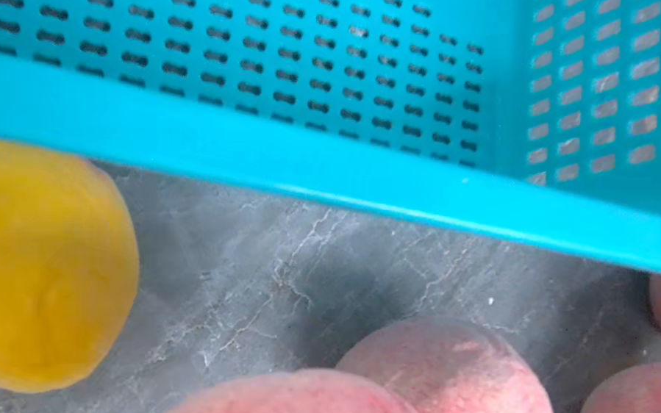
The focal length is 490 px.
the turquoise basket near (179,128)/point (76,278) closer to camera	The turquoise basket near (179,128)
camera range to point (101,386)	164 mm
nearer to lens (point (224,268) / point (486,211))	Point (486,211)
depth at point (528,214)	117 mm
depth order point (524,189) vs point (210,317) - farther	Point (210,317)
